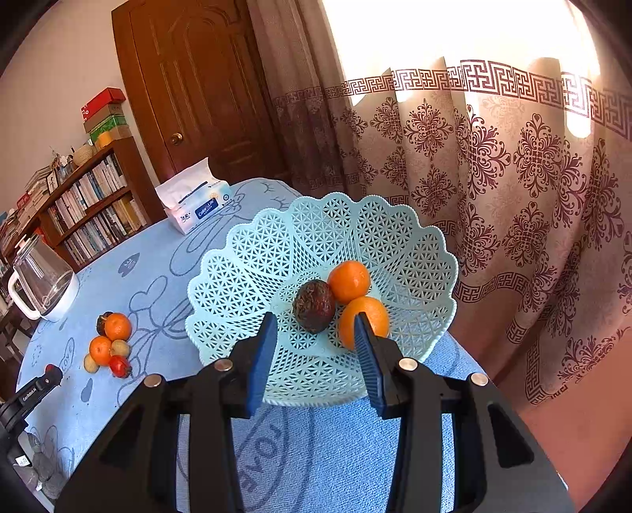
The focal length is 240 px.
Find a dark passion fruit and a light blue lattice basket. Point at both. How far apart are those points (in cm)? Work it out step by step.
Dark passion fruit: at (314, 305), depth ≈ 17.9 cm
Light blue lattice basket: at (245, 276), depth ≈ 23.7 cm
Offset in the image plane ≈ 7.1 cm
Depth offset = 23.7 - 17.9 = 5.8 cm
Total distance = sqrt(offset in the image plane^2 + depth offset^2) = sqrt(7.1^2 + 5.8^2) = 9.2 cm
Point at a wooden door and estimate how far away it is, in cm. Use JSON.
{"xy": [205, 91], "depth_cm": 100.7}
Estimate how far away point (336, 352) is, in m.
0.178
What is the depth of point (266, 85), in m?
1.086
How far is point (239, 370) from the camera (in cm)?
7.6
